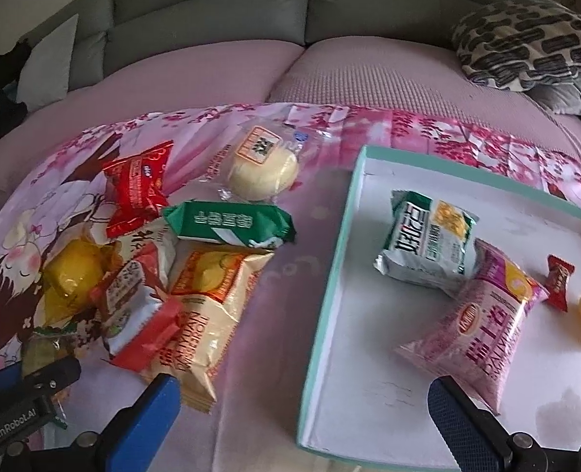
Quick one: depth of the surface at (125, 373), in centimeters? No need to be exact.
About 16 cm

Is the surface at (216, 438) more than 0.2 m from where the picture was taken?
No

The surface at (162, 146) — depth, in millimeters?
About 259 mm

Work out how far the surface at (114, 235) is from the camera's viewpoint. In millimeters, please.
About 239 mm

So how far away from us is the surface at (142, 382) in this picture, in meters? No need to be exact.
About 0.16 m

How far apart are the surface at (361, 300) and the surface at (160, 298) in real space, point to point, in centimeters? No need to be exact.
About 12 cm

